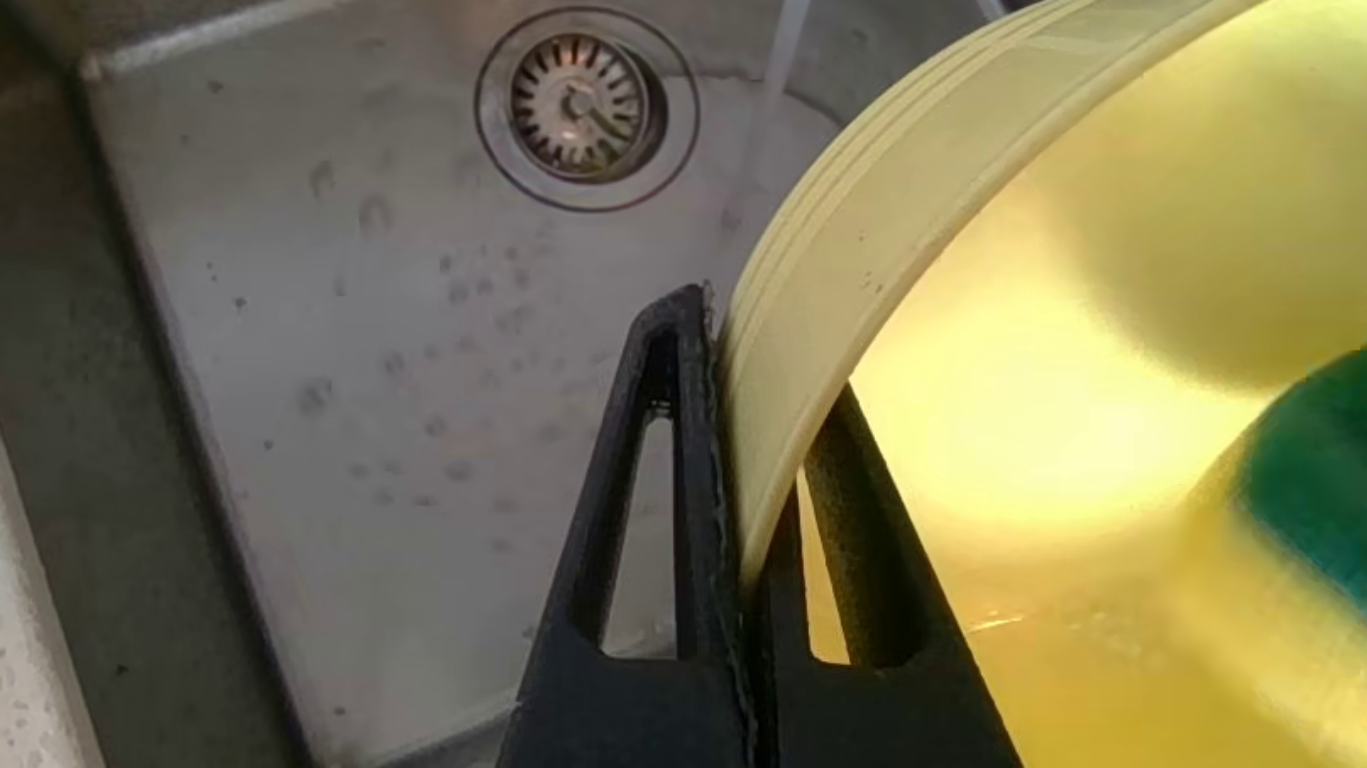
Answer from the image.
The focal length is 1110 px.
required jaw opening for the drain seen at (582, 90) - 0.115 meters
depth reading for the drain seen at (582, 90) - 0.578 meters
